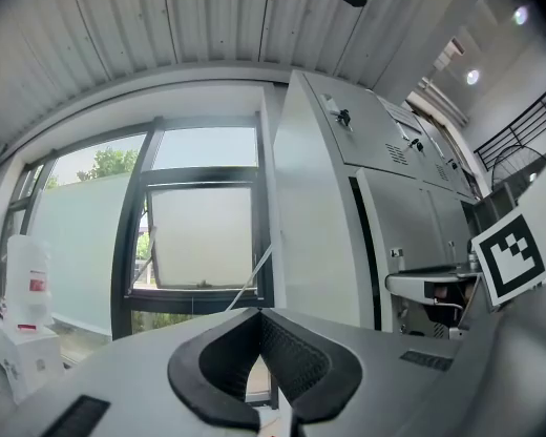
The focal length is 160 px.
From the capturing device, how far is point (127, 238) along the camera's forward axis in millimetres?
775

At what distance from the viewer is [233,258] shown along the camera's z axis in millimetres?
1064

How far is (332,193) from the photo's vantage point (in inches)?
11.64

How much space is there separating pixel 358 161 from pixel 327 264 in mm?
230

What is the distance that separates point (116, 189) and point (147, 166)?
1.126 ft

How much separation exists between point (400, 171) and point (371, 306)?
1.104 ft

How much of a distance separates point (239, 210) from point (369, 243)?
0.985 meters

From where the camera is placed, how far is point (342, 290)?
25.1cm

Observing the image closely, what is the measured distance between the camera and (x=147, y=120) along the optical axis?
44.80 inches

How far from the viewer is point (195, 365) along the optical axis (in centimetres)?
4.1

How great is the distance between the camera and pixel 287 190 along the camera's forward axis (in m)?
0.590

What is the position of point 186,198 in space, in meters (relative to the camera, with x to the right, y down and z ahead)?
(-0.649, -0.162, 1.090)

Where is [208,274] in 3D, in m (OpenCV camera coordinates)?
(-0.452, 0.395, 1.016)

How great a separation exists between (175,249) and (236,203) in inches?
22.27

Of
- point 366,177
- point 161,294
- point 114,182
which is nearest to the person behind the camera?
point 366,177

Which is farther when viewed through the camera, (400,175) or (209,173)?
(209,173)

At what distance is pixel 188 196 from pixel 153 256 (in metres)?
0.525

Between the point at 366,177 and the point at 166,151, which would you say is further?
the point at 166,151

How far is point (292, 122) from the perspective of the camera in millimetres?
499

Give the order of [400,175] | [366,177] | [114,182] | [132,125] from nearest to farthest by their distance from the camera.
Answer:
[366,177] < [400,175] < [114,182] < [132,125]

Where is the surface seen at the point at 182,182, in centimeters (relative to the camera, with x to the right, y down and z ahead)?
(-64.2, -26.7, 101.5)

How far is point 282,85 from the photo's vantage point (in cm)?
118.9
